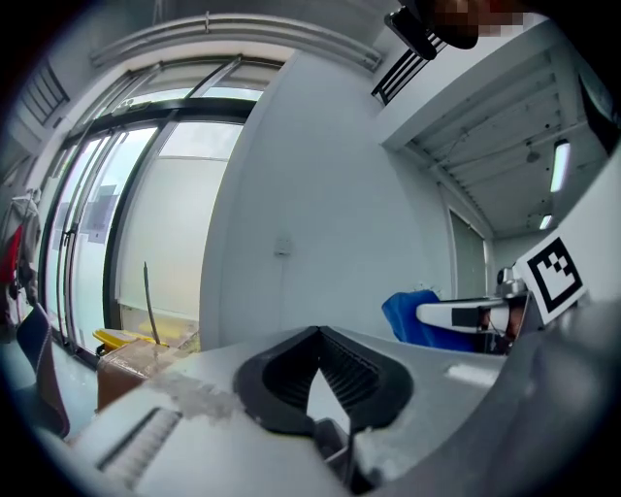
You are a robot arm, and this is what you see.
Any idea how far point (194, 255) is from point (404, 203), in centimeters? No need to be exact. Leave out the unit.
157
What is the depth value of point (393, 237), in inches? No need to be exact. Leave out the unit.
38
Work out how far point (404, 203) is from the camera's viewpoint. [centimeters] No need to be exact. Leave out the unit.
105
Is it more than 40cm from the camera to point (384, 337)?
yep
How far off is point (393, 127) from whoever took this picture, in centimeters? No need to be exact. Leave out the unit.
93
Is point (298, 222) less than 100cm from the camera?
yep
